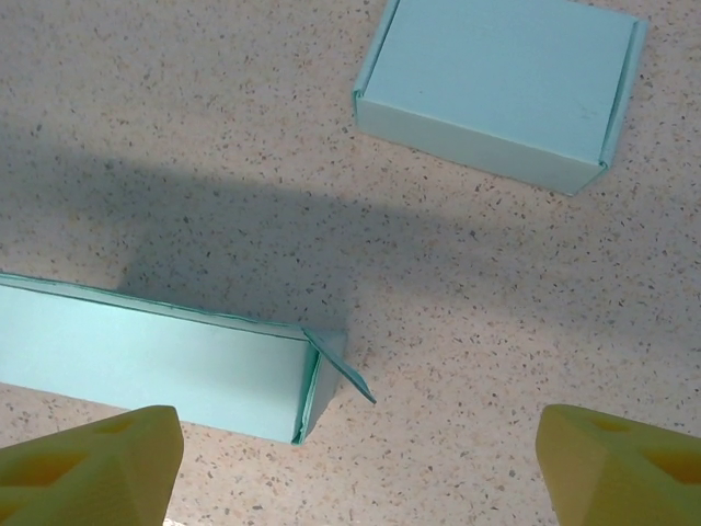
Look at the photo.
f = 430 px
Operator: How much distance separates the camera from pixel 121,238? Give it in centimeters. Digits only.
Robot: 28.7
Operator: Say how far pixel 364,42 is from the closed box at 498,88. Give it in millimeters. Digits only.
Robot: 114
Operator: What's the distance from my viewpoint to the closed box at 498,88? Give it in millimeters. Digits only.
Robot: 251
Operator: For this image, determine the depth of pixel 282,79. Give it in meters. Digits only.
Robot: 0.306
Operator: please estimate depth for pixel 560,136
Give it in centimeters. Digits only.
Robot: 24.2
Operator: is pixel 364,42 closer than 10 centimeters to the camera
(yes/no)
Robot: no
